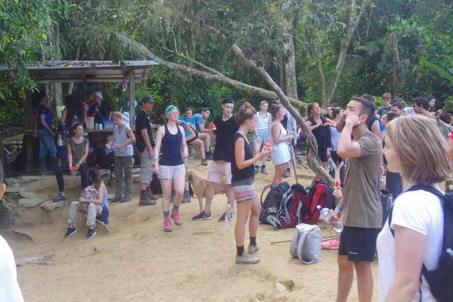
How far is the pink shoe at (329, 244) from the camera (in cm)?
735.0
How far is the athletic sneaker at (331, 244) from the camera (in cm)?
735.0
